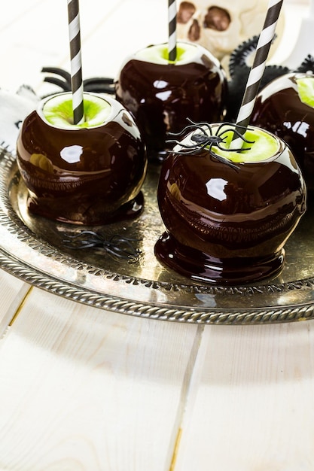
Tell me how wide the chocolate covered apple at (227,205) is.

8 cm

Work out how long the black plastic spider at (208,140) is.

4 cm

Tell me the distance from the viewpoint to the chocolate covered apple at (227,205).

52 cm

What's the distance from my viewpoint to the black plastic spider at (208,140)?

53 cm

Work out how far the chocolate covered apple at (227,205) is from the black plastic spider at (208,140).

4 cm

